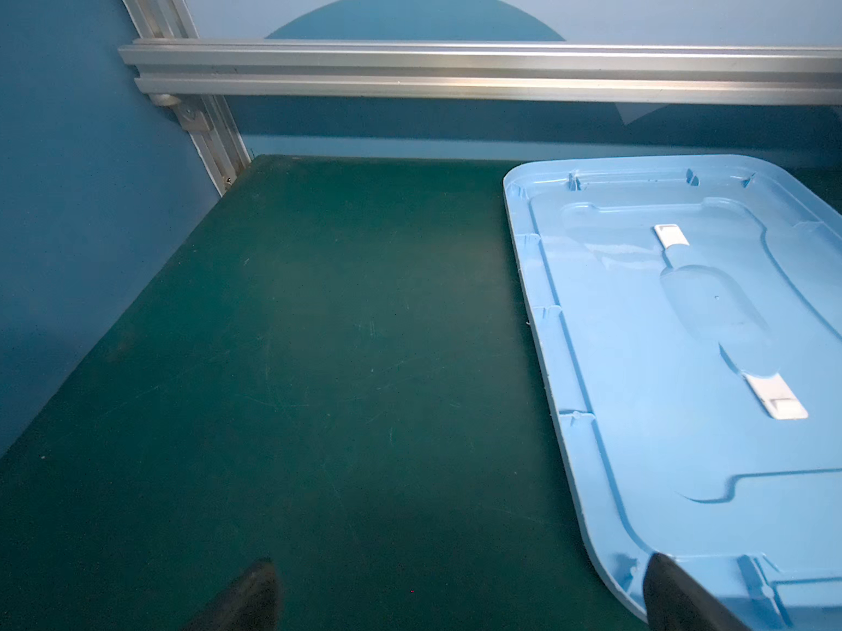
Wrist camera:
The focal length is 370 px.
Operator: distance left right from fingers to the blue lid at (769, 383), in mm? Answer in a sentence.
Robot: The lateral shift required before the jaws line up with the blue lid at (769, 383) is 170 mm to the right.
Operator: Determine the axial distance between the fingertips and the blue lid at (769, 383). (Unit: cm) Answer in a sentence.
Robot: Looking down the gripper's axis, the fingertips are behind the blue lid at (769, 383) by 10.6 cm.
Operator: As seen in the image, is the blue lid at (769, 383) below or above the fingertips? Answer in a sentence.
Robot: The blue lid at (769, 383) appears above the fingertips in the image.
